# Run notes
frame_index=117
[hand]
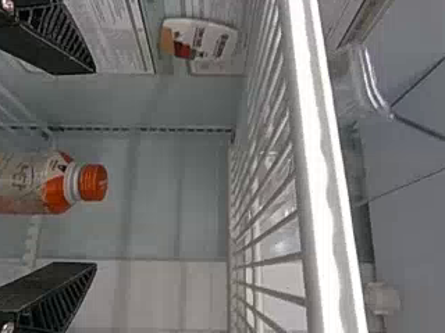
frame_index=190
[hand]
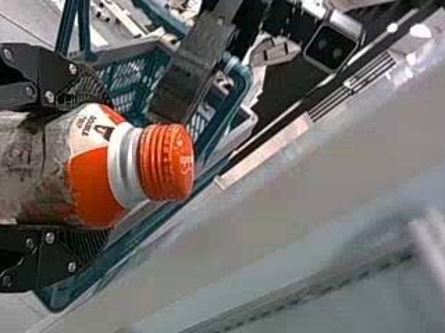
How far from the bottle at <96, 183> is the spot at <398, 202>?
I'd say 16.5 cm.
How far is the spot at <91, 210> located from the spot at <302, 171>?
Around 12.1 cm.
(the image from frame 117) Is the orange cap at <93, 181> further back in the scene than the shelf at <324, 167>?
Yes
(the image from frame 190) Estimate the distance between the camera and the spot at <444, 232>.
14.3 cm or so.
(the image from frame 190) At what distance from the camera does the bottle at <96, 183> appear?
Its depth is about 13.0 cm.
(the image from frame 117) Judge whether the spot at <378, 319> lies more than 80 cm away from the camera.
No
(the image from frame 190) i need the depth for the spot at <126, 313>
About 28.6 cm from the camera.
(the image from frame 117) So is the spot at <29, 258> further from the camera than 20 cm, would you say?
Yes
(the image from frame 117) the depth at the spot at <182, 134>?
Roughly 46.6 cm.
